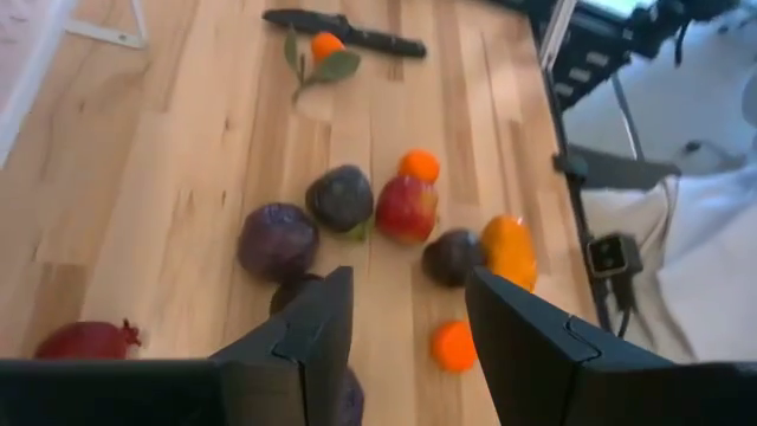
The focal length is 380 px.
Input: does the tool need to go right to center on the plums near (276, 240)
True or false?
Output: False.
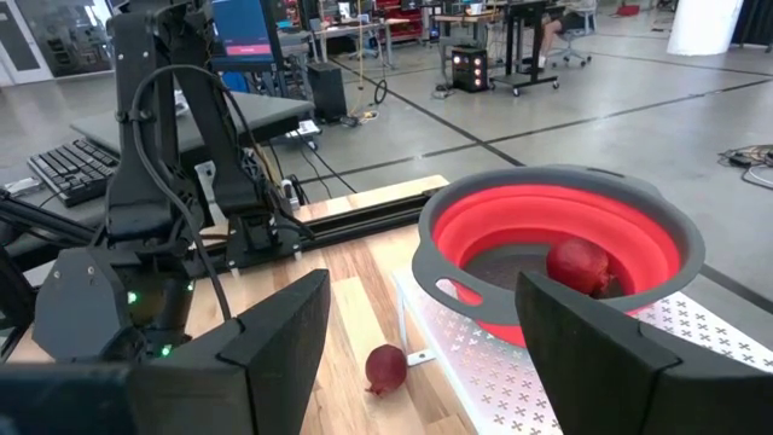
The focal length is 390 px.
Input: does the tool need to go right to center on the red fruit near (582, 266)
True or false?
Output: True.
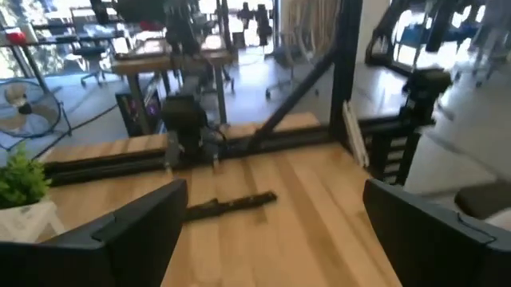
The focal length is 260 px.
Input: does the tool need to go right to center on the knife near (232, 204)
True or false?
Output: False.
